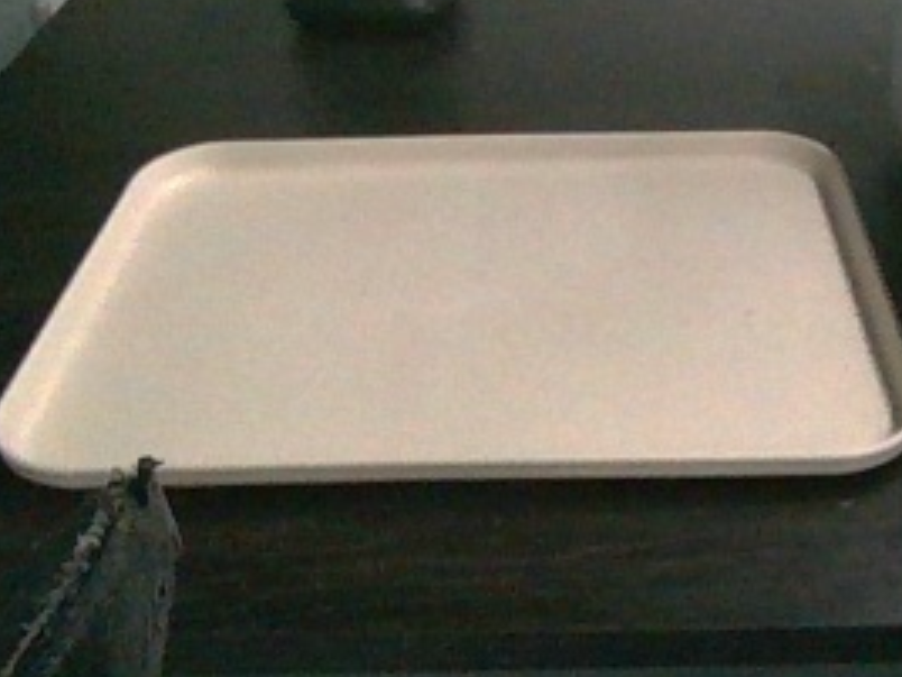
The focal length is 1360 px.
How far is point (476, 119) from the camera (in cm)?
65.1
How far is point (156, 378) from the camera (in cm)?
47.2
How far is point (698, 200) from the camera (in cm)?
57.0
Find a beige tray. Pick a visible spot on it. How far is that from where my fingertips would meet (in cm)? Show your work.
Where the fingertips would meet: at (719, 529), depth ~ 10.0 cm
Beige tray: at (526, 304), depth ~ 50.9 cm
Forward = object depth - fingertip depth = 50.9 - 10.0 = 40.9 cm
Right of the fingertips ~ -3.7 cm
Down from the fingertips ~ 0.8 cm
Straight-line distance = sqrt(forward**2 + right**2 + down**2) = sqrt(40.9**2 + (-3.7)**2 + 0.8**2) = 41.1 cm
